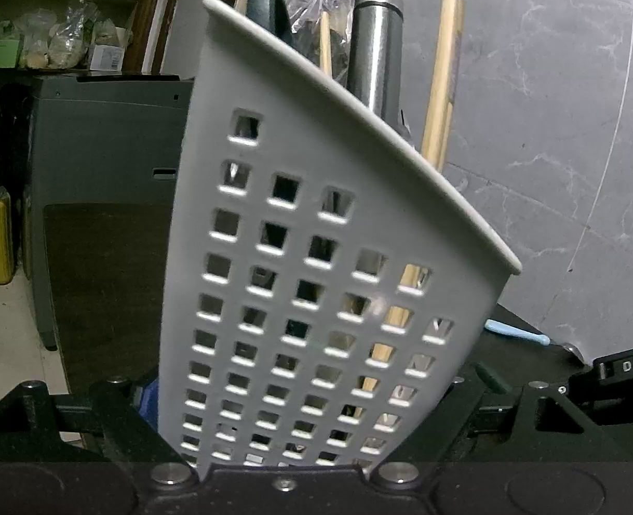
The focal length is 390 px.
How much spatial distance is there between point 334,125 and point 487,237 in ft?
0.120

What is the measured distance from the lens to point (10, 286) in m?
1.231

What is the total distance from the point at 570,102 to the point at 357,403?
1.621 ft

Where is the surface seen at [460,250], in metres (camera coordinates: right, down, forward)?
(0.029, -0.002, 0.074)

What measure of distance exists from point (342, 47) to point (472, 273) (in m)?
0.484

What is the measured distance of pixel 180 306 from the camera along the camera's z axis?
84mm

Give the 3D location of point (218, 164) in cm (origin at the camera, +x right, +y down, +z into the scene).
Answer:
(-1.9, -1.8, 7.2)

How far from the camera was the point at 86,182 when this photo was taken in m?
0.943

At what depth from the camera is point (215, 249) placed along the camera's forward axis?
0.078 m

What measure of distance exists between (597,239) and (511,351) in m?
0.182

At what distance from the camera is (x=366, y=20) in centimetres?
12.3

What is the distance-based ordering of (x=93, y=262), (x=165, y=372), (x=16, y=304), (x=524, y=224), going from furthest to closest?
(x=16, y=304) → (x=524, y=224) → (x=93, y=262) → (x=165, y=372)

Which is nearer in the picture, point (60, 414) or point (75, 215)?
point (60, 414)

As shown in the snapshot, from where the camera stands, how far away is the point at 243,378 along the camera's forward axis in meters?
0.094

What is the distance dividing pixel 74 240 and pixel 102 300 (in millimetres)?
109

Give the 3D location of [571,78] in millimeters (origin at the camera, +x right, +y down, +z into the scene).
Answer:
(331, -233, 382)

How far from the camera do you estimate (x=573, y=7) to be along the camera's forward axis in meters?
0.356

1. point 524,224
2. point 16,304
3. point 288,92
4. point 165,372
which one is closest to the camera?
point 288,92

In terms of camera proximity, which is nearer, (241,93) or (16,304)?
(241,93)

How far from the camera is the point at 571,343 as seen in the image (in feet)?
1.335

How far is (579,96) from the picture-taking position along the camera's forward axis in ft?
1.244

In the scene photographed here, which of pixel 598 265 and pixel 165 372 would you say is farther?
pixel 598 265
